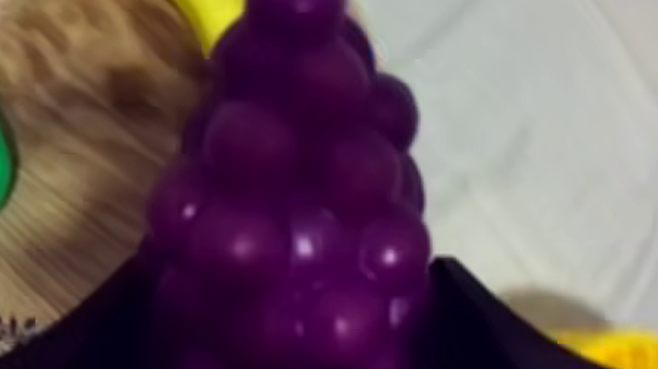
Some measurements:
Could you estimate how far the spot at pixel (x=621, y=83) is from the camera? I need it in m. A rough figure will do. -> 0.41 m
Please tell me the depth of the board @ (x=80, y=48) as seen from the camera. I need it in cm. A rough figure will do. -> 30 cm
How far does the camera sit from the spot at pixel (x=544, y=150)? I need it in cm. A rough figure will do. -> 38 cm
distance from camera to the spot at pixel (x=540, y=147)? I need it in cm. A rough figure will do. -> 38 cm
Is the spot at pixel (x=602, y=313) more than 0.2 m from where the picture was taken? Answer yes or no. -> yes
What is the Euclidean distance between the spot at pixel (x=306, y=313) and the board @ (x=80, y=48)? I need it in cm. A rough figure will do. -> 26 cm
